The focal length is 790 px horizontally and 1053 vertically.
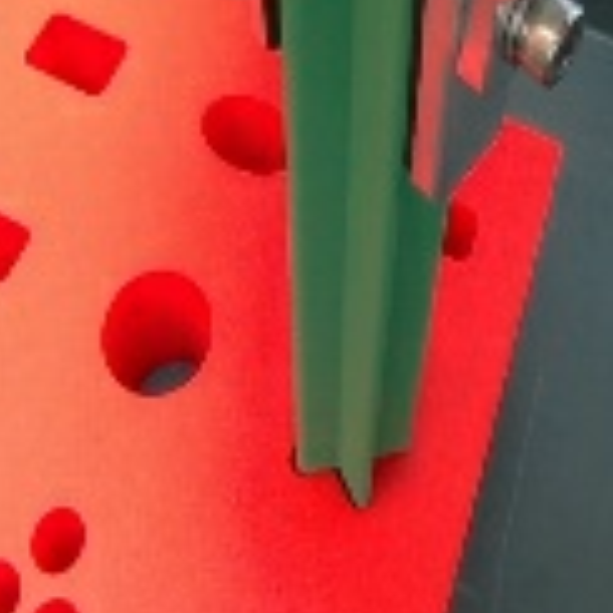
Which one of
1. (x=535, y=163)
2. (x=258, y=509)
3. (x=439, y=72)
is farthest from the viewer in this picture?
(x=535, y=163)

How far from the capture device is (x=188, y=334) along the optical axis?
291mm

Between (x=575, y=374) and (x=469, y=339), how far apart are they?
76 mm

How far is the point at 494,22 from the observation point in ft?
0.352

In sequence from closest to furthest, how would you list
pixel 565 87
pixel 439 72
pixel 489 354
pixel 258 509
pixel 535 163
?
pixel 439 72
pixel 258 509
pixel 489 354
pixel 535 163
pixel 565 87

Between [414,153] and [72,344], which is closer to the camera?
[414,153]

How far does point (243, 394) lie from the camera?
0.254 m

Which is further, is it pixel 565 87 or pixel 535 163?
pixel 565 87

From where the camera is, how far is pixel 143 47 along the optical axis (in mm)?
307

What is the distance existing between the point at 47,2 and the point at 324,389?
0.627ft

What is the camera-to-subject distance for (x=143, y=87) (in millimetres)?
299

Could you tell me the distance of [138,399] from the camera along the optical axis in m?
0.252

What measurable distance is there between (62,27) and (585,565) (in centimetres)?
25.7

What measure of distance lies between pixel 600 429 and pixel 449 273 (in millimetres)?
87

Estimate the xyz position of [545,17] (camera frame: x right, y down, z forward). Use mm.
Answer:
(33, -30, 105)

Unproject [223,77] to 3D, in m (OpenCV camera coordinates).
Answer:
(-0.032, -0.067, 0.303)

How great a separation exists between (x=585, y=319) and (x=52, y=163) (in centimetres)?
21.9

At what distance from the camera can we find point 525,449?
30.6 cm

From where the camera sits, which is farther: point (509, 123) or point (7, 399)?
point (509, 123)

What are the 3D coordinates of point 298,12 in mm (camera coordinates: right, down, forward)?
(-1, -37, 129)

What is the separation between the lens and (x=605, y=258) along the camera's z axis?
1.117 feet

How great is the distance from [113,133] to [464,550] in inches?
6.84

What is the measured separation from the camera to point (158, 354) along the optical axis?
0.297 m
